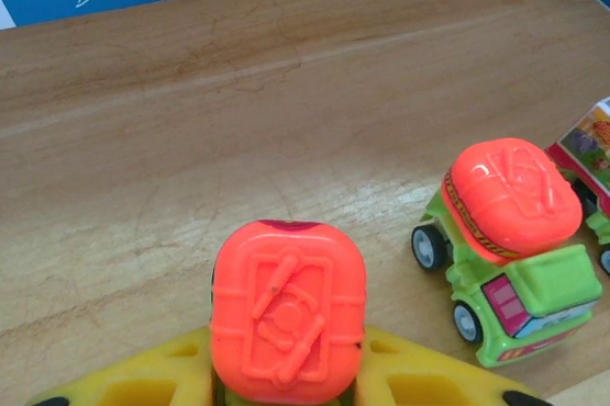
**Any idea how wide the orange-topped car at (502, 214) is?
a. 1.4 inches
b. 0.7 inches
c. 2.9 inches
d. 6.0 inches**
a. 1.4 inches

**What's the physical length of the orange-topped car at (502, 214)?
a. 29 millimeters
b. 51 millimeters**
b. 51 millimeters

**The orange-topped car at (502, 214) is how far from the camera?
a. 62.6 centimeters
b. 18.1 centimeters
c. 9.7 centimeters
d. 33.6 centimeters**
c. 9.7 centimeters

